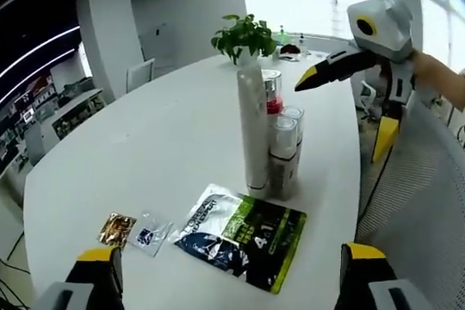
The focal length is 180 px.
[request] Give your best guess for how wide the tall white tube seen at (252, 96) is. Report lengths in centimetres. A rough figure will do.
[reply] 3 cm
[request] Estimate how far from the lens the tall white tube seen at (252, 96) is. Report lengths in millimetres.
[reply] 157 mm
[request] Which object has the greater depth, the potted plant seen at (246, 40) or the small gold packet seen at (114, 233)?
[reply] The potted plant
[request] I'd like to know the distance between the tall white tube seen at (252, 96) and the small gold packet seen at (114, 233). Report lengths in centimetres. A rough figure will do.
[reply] 29 cm
